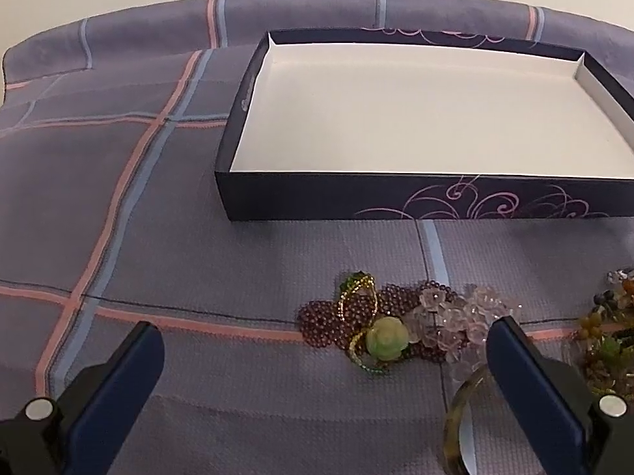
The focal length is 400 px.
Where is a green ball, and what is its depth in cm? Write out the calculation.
Location: (388, 337)
Endpoints: (374, 357), (400, 320)
Size in the image = √((400 − 374)² + (357 − 320)²) = 45 px
Physical size ≈ 1.7 cm
Depth = focal length × physical size / size in the image = 400 × 1.7 / 45 = 15.1 cm
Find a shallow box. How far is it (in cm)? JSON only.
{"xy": [345, 123], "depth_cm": 25.8}
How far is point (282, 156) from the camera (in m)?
0.234
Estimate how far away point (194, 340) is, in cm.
15.4
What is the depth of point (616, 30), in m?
0.344
